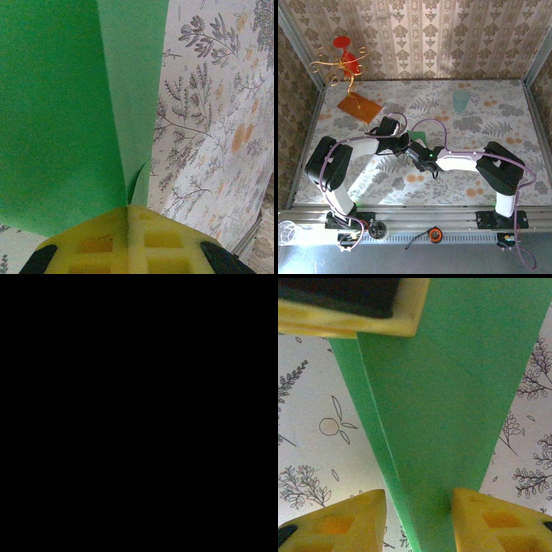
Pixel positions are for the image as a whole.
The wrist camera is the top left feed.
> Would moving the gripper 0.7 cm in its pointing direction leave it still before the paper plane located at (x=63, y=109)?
Yes
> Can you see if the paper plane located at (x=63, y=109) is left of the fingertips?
Yes
